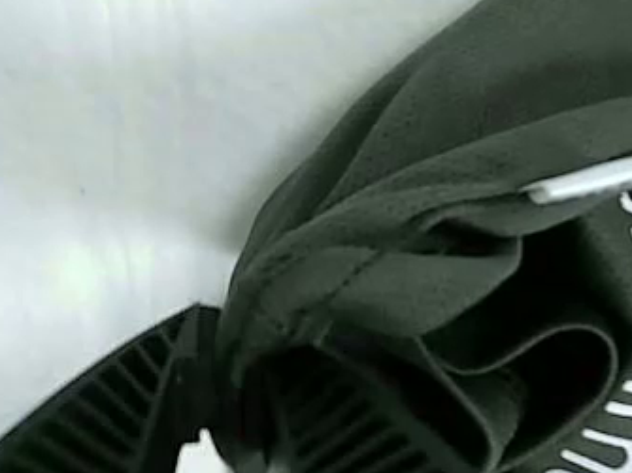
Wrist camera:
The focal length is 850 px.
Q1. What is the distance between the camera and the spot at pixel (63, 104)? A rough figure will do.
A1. 18 centimetres

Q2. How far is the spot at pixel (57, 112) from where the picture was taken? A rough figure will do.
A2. 18 centimetres

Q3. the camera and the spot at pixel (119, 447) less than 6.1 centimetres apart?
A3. no

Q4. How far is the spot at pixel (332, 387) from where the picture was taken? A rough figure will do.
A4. 11 centimetres

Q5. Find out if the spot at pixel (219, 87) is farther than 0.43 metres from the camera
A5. no

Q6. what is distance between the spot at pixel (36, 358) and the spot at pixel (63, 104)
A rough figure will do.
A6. 6 centimetres

